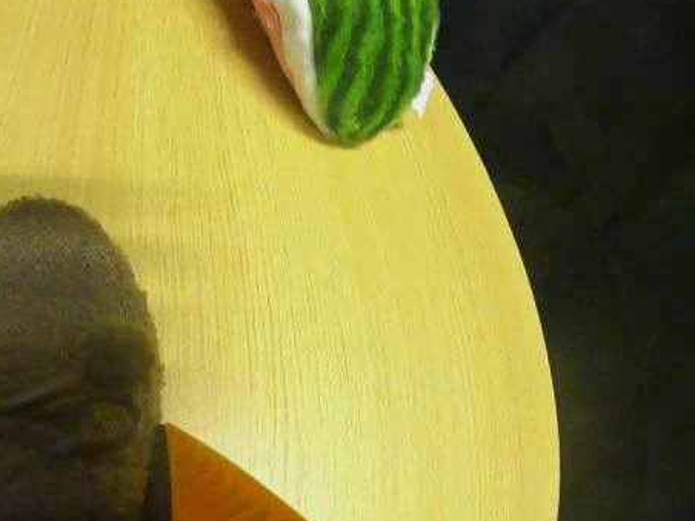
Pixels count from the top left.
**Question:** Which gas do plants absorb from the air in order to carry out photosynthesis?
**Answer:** Plants absorb carbon dioxide for photosynthesis.

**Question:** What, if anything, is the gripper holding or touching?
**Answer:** No gripper can be clearly identified in the photo, so it is not possible to tell whether it is holding or touching anything.

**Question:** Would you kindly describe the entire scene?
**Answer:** A pale yellow wooden surface with a curved right edge fills most of the view, and the area beyond it is very dark. A fuzzy green-striped item with white and pinkish-red parts is partly visible at the top. At the lower left, there is a dark, fuzzy, rounded shape beside an orange one.

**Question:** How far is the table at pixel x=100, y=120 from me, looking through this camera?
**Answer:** 26.2 centimeters

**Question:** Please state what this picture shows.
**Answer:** The picture shows a light wood-grain table with a curved edge, on which a plush item resembling a watermelon slice rests near the top, while a dark fuzzy object and an orange shape appear at the lower left.

